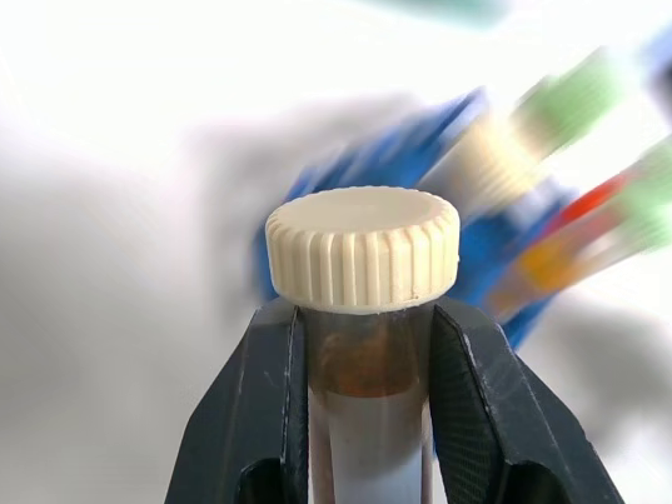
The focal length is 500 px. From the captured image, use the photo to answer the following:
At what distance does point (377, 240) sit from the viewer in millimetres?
75

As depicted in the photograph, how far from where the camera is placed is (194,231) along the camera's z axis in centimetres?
22.9

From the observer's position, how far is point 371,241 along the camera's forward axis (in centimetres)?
7.5

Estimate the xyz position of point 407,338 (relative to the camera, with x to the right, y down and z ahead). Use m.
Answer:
(0.012, 0.015, 0.084)

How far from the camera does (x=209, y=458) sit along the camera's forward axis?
0.059m

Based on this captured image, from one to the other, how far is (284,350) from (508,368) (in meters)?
0.033

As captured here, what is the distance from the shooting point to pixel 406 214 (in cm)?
8.4

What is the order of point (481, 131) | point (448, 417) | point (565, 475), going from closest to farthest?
point (565, 475) → point (448, 417) → point (481, 131)

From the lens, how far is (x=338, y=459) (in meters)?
0.090

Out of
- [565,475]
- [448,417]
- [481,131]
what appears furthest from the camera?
[481,131]

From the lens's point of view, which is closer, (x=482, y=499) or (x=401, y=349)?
(x=482, y=499)

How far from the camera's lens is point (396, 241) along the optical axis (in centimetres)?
7.5

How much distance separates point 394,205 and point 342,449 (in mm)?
45

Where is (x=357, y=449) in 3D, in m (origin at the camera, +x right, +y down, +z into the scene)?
(0.004, 0.036, 0.088)

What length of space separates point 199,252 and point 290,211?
0.147m

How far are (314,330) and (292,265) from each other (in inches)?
0.50

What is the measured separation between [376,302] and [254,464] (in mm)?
30

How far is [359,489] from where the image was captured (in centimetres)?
9.1

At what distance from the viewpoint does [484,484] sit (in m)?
0.062

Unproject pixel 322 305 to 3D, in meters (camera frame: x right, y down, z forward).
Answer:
(-0.002, 0.009, 0.078)

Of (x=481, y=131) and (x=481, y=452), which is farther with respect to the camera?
(x=481, y=131)

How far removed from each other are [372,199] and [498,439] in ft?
0.160

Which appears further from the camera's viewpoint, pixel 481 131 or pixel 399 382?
pixel 481 131
